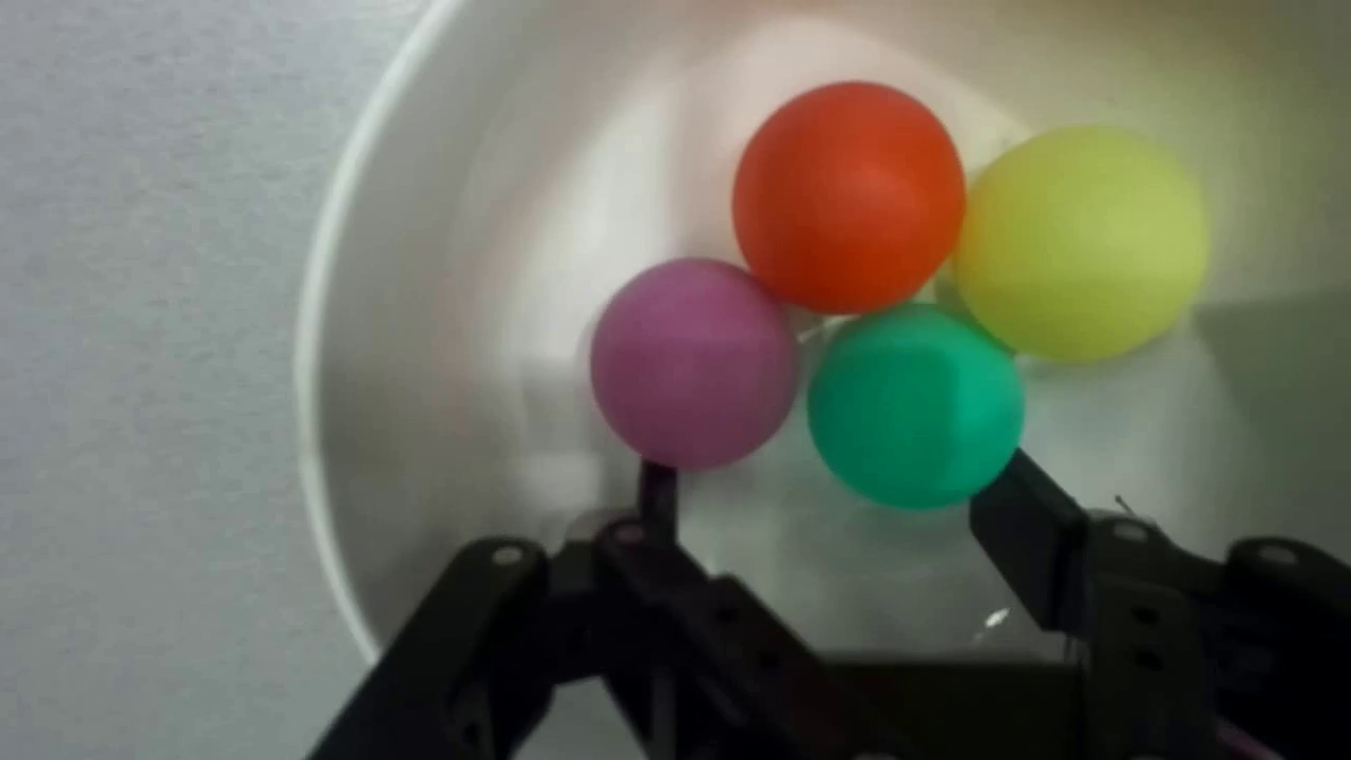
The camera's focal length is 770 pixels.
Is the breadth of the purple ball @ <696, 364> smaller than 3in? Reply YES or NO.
YES
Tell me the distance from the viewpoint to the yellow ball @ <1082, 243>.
5in
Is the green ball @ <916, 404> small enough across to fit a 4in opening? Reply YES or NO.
YES
